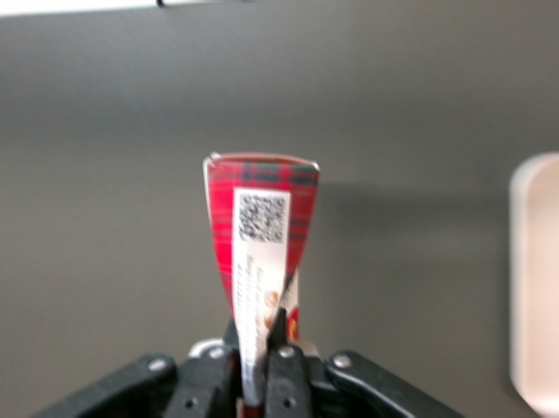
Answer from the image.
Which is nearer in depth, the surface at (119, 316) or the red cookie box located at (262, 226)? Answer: The red cookie box located at (262, 226).
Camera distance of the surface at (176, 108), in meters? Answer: 0.361 m.
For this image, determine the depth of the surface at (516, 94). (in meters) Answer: 0.329 m.
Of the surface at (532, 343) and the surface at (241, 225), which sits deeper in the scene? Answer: The surface at (532, 343).
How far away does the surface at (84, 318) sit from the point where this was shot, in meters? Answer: 0.392 m.
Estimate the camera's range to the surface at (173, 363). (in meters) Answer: 0.112 m.
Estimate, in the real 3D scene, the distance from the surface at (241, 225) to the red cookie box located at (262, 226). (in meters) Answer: 0.007 m.
